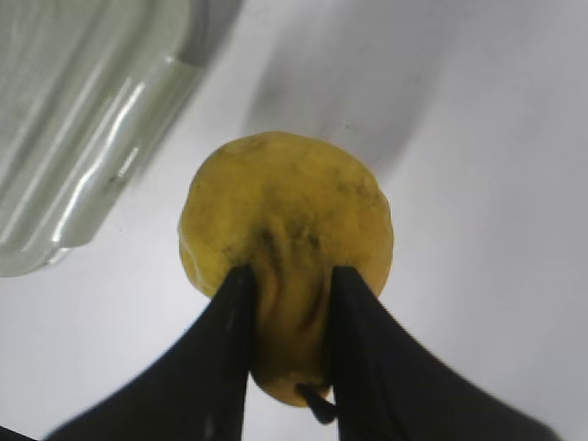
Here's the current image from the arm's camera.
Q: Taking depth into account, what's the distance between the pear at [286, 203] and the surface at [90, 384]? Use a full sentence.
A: distance from the pear at [286, 203] to the surface at [90, 384] is roughly 19.6 cm
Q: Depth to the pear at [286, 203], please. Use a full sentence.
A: The pear at [286, 203] sits 12.8 cm from the camera.
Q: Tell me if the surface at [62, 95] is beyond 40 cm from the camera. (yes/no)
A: No
